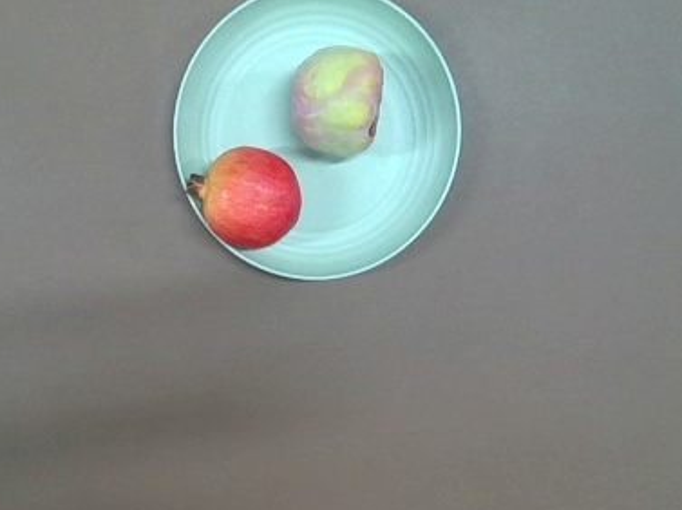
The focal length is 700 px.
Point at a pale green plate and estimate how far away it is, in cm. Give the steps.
Location: (371, 201)
Endpoints: (237, 9), (401, 250)
Apparent span = √((401 − 237)² + (250 − 9)²) = 292 px
True span ≈ 22.4 cm
Distance = focal length × true span ÷ apparent span = 700 × 22.4 ÷ 292 = 53.7 cm
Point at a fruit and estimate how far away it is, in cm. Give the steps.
Location: (246, 192)
Endpoints: (224, 154), (275, 240)
Apparent span = √((275 − 224)² + (240 − 154)²) = 100 px
True span ≈ 7.3 cm
Distance = focal length × true span ÷ apparent span = 700 × 7.3 ÷ 100 = 51.1 cm
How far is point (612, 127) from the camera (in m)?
0.564
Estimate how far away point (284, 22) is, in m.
0.540
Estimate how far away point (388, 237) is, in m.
0.574
